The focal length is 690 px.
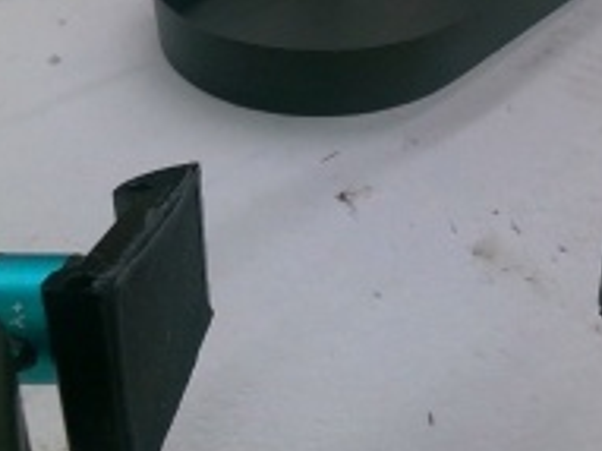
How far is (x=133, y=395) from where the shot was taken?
0.258 feet

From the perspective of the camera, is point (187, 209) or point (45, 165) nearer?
point (187, 209)

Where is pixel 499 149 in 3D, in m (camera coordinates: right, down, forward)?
(0.075, -0.029, 0.253)

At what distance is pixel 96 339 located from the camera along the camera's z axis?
7.4 centimetres

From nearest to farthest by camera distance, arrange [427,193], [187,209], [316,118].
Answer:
1. [187,209]
2. [427,193]
3. [316,118]

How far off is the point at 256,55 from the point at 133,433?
0.651 ft

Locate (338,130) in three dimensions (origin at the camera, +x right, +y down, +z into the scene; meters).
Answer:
(0.015, -0.037, 0.264)

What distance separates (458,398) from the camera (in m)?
0.181

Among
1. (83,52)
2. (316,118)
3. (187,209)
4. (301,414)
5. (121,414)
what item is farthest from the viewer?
(83,52)

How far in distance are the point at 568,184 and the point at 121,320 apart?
0.201m

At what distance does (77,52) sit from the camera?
0.311 metres

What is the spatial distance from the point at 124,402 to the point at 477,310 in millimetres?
144

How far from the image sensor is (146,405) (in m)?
0.083

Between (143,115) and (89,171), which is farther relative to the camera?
(143,115)

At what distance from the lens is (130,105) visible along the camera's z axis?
0.921 ft

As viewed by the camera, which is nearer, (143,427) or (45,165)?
(143,427)

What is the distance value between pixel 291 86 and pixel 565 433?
15.6cm

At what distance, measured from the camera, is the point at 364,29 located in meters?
0.315

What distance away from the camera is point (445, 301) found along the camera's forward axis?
204 millimetres

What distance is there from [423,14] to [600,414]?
21.4 centimetres

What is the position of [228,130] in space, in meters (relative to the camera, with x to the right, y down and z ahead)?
(-0.028, -0.037, 0.266)

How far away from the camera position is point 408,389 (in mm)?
184

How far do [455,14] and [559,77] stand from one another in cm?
6.6
